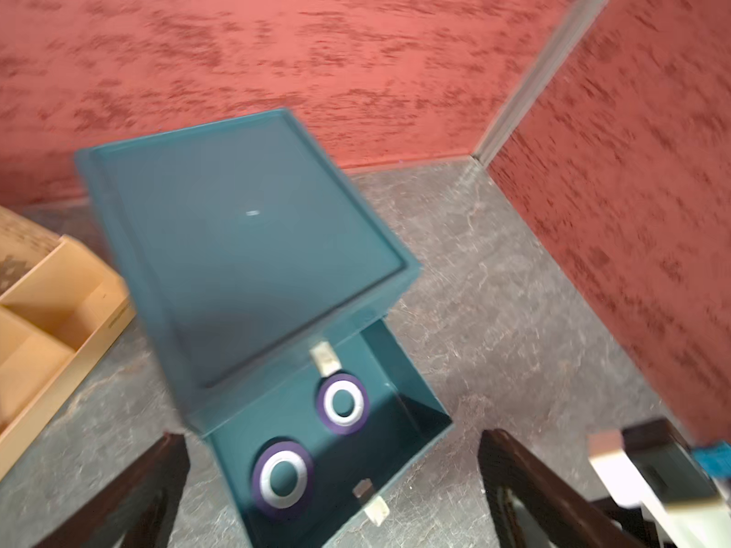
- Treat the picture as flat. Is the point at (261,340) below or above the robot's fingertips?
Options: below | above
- above
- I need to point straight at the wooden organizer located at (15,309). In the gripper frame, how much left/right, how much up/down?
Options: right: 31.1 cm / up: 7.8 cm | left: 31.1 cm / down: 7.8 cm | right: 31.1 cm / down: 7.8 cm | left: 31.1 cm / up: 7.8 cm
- left: 31.1 cm / down: 7.8 cm
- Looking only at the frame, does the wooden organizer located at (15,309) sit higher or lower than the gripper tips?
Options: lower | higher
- higher
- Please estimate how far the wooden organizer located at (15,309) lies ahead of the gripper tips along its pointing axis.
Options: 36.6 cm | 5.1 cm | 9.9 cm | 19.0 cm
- 19.0 cm
